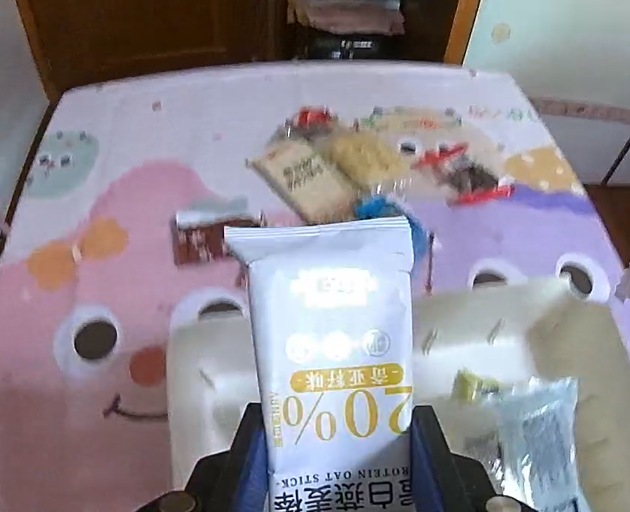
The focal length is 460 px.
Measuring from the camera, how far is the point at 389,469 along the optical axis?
104 mm

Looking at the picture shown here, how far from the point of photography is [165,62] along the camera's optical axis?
1498 mm

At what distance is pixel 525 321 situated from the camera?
1.150 feet

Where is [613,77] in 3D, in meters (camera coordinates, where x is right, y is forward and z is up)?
(0.845, 1.063, 0.541)

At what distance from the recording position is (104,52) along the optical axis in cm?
141.7

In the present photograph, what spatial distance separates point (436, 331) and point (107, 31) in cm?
154.7

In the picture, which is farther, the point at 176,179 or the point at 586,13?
the point at 586,13

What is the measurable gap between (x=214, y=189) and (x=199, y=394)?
222mm

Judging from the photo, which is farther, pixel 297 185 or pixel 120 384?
pixel 297 185

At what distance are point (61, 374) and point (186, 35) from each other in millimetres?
1404

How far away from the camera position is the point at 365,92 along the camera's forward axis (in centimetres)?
56.8

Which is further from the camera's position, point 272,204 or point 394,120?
point 394,120

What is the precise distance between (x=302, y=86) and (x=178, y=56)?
3.747 feet

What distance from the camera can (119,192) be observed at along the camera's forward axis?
1.490 ft

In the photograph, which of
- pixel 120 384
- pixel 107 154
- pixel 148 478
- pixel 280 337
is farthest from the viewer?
pixel 107 154

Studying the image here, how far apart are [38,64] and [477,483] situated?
1821mm

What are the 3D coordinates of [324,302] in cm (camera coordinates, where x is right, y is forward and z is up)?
(0.2, 11.2, -1.1)

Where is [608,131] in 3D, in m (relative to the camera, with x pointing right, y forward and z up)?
(0.938, 1.243, 0.427)

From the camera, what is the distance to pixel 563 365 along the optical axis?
0.340 meters

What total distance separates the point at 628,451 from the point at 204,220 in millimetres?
402

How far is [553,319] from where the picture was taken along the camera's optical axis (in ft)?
1.135

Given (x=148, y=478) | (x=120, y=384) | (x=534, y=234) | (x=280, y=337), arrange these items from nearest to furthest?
(x=280, y=337) → (x=148, y=478) → (x=120, y=384) → (x=534, y=234)

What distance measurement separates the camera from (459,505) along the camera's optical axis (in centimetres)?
7.2
